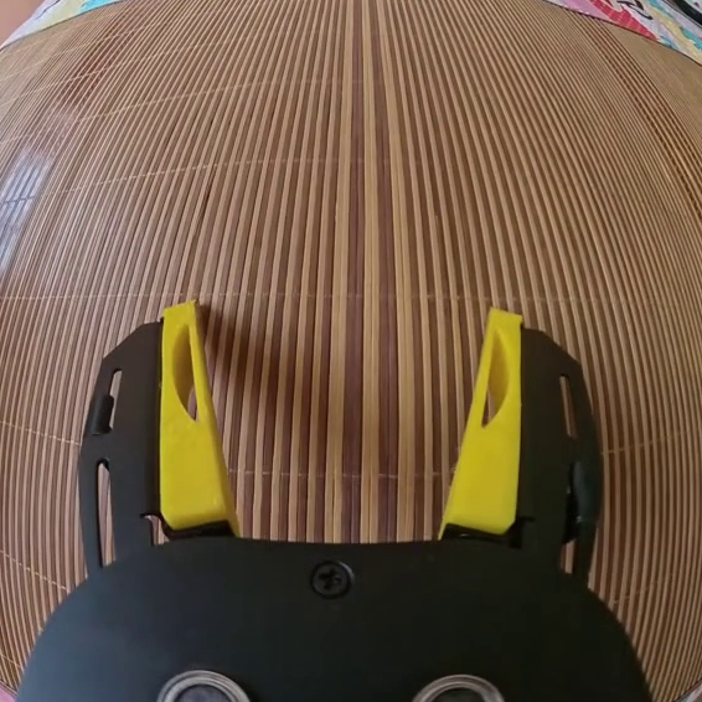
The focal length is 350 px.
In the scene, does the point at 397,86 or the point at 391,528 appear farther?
the point at 397,86

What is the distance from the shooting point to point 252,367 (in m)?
0.190

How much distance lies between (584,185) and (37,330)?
1.461 ft

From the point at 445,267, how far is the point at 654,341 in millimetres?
164

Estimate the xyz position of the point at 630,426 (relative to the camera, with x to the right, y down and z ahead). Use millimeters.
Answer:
(177, 53, 179)

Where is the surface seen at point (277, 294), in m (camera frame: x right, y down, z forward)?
(-0.044, -0.033, 0.201)

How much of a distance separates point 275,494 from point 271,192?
0.189 meters

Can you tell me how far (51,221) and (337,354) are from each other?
0.283 m

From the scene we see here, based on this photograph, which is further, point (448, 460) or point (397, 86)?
point (397, 86)

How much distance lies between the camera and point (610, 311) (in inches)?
7.73

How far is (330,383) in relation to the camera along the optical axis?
0.616 ft

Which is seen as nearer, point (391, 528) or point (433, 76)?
point (391, 528)

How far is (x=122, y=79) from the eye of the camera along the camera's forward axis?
0.267 m

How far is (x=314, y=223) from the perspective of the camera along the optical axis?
212 mm

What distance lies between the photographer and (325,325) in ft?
0.642

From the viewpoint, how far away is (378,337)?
7.64 inches

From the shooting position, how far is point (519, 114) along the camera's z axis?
0.239m

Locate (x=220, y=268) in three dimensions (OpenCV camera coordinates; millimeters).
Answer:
(-83, -51, 207)

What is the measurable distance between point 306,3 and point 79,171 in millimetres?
350

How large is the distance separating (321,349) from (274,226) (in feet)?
0.288

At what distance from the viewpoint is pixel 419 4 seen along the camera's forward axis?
299mm
